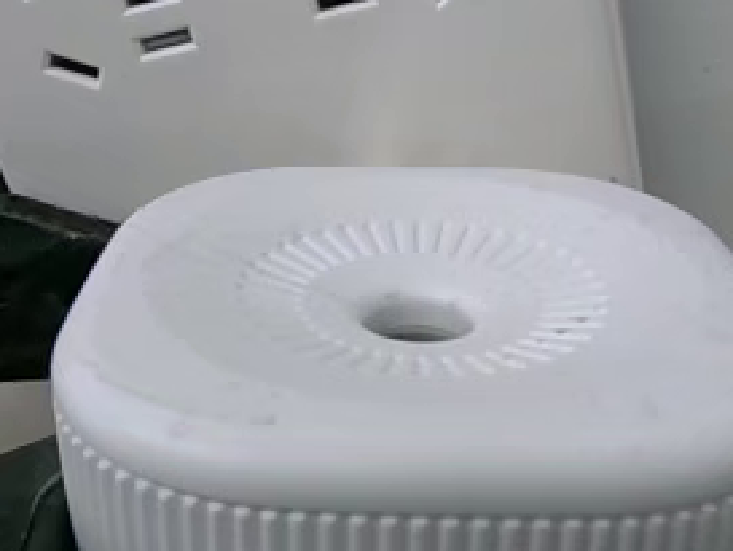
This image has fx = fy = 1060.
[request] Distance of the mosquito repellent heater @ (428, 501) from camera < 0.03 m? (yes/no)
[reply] no
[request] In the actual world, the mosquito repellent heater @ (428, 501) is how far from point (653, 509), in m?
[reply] 0.014 m
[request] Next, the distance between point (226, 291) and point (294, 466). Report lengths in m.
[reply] 0.026 m
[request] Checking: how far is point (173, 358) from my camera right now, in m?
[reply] 0.072 m
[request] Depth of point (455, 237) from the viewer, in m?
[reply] 0.101 m
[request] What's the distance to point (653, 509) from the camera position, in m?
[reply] 0.065 m
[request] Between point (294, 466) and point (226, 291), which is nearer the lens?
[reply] point (294, 466)
